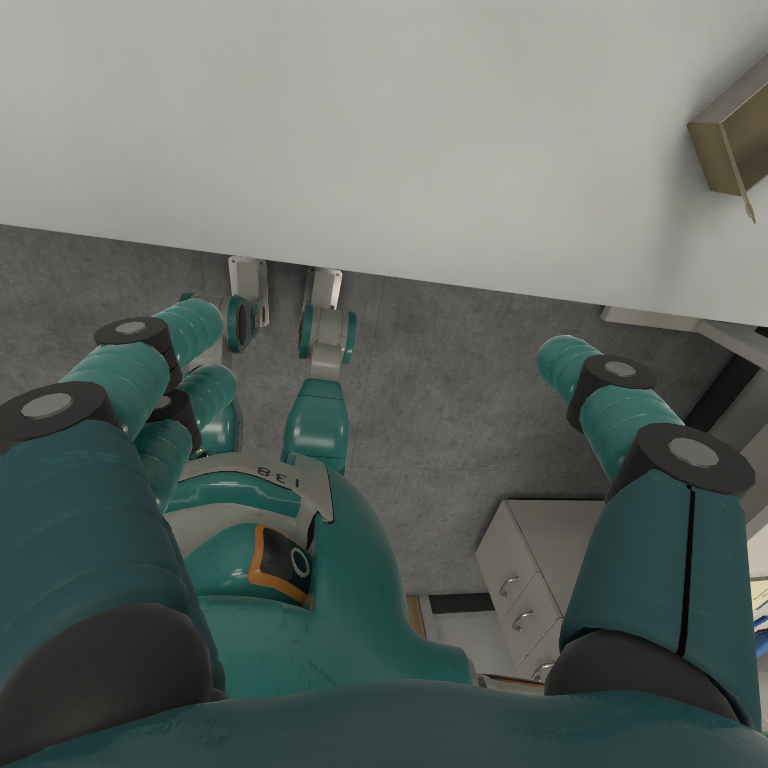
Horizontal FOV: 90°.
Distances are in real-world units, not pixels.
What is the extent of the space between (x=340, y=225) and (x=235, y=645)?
305 millimetres

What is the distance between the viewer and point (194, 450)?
0.115m

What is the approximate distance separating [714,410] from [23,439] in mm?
2009

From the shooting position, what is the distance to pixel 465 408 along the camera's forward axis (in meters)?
1.444

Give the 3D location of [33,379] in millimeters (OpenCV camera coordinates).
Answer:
(-1048, -13, 1150)

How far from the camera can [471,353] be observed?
1.309m

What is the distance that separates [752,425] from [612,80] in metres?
1.668

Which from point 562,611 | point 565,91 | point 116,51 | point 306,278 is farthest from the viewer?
point 562,611

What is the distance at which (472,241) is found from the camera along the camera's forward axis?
1.117 feet

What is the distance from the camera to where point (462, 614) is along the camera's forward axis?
2.151m

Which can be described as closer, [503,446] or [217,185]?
[217,185]

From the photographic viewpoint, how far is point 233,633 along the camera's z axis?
23.5 cm

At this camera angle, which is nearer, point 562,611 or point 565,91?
point 565,91

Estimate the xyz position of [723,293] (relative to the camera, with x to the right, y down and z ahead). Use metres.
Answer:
(0.359, -0.096, 0.407)

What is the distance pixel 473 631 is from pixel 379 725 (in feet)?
8.162

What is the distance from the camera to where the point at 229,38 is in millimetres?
246

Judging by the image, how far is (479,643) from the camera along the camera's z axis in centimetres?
203.9

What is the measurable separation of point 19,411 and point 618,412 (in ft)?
0.398

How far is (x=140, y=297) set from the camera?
105.8 centimetres

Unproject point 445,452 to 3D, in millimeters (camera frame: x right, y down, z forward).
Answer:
(250, 278, 1562)

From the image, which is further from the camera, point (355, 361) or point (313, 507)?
point (355, 361)

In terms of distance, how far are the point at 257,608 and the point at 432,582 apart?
83.84 inches

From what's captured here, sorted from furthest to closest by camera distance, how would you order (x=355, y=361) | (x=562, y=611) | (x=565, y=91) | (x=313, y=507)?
1. (x=562, y=611)
2. (x=355, y=361)
3. (x=313, y=507)
4. (x=565, y=91)
